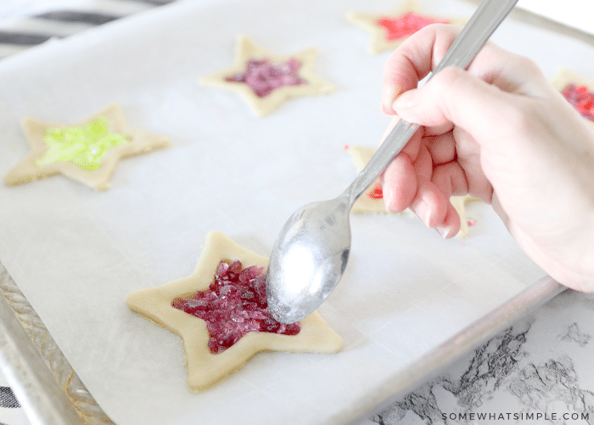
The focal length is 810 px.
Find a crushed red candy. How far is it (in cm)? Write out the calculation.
Position in the image: (234, 307)
Edge pixels: (175, 298), (299, 324)
Size in the image = sqrt((299 - 175)^2 + (324 - 298)^2) = 127 px
Actual size ≈ 4.9 cm
Distance from the camera = focal length * actual size / size in the image = 810 * 4.9 / 127 = 31.3 cm
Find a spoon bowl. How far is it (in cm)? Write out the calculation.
Position in the image: (309, 257)
Edge pixels: (280, 320), (343, 195)
Size in the image = sqrt((343 - 280)^2 + (320 - 195)^2) = 140 px
Actual size ≈ 5.1 cm
Distance from the camera = focal length * actual size / size in the image = 810 * 5.1 / 140 = 29.5 cm
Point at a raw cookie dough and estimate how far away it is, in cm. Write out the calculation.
Position in the image: (198, 330)
Edge pixels: (130, 294), (339, 350)
Size in the image = sqrt((339 - 130)^2 + (350 - 294)^2) = 216 px
Actual size ≈ 8.1 cm
Distance from the camera = focal length * actual size / size in the image = 810 * 8.1 / 216 = 30.4 cm
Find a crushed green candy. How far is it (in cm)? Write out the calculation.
Position in the image: (80, 144)
Edge pixels: (35, 161), (126, 137)
Size in the image = sqrt((126 - 35)^2 + (161 - 137)^2) = 94 px
Actual size ≈ 4.6 cm
Distance from the camera = focal length * actual size / size in the image = 810 * 4.6 / 94 = 39.6 cm
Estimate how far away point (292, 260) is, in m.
0.296
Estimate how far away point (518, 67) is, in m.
0.278
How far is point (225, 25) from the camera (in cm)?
48.3
